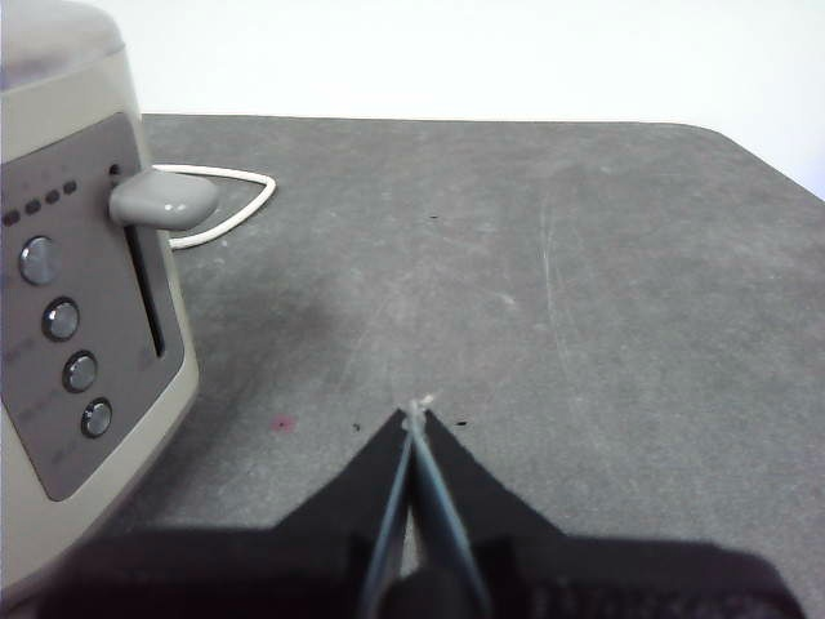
**Distance from the end of the fingers to the button at (x=41, y=254), please.**
4.9 inches

